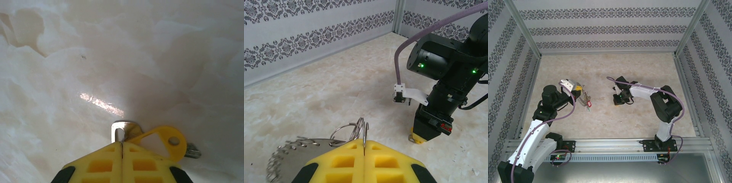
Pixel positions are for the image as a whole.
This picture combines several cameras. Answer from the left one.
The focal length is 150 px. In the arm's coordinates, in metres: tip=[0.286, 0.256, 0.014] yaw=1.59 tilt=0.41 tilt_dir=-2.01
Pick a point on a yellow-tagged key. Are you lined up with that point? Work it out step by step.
Yellow-tagged key: pixel (124, 127)
Spot straight below the gripper: (126, 144)
Error right in the picture ~ -0.001 m
Error up in the picture ~ 0.013 m
Picture right, in the arm's axes = (cos(yaw), sin(yaw)) = (cos(1.59), sin(1.59)) = (-0.019, 1.000)
Picture up, in the arm's axes = (-sin(yaw), cos(yaw)) = (-1.000, -0.019)
Move = error right * picture right + error up * picture up = -0.001 * (-0.019, 1.000) + 0.013 * (-1.000, -0.019) = (-0.013, -0.001) m
Target = tip + move = (0.286, 0.256) + (-0.013, -0.001) = (0.273, 0.255) m
Length of the move = sqrt((-0.013)**2 + (-0.001)**2) = 0.013 m
Lined up (within 0.02 m)? 0.013 < 0.02, so yes
